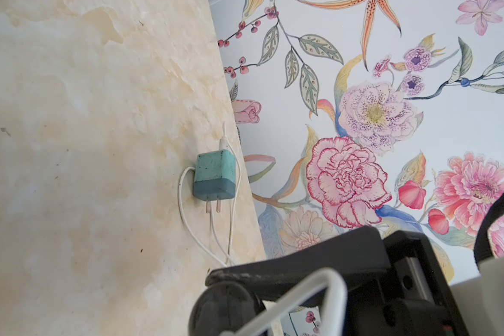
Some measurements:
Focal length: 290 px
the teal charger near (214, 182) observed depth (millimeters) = 303
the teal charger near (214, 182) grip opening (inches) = 2
